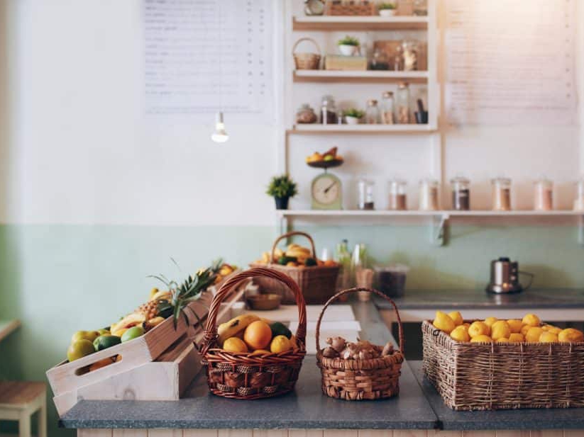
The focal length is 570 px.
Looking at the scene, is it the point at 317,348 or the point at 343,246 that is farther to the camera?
the point at 343,246

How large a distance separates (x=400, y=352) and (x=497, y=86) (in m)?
2.62

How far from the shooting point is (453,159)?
372cm

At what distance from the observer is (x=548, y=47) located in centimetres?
369

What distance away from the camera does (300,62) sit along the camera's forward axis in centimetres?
350

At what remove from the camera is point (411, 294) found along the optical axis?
3551 millimetres

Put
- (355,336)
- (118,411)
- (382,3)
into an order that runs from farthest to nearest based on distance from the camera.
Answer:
1. (382,3)
2. (355,336)
3. (118,411)

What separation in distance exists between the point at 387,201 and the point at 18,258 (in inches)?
96.8

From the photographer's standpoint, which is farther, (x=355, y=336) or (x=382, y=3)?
(x=382, y=3)

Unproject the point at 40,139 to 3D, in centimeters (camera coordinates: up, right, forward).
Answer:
(52, -166, 378)

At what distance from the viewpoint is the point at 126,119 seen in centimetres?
376

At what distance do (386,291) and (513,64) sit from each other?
172cm

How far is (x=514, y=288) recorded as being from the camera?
11.7 feet

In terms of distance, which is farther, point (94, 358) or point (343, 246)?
point (343, 246)

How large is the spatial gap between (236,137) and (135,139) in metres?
0.67

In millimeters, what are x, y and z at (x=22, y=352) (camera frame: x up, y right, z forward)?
(-888, -1784, 3798)

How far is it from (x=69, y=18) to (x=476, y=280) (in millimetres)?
3203

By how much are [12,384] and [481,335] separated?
2829 mm

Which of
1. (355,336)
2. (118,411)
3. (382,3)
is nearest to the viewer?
(118,411)

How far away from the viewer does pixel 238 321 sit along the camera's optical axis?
5.57ft

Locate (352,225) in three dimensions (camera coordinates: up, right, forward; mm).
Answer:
(-47, 399, 3744)

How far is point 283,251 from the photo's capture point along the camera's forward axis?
3631 mm

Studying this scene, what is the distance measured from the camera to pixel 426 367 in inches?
68.6
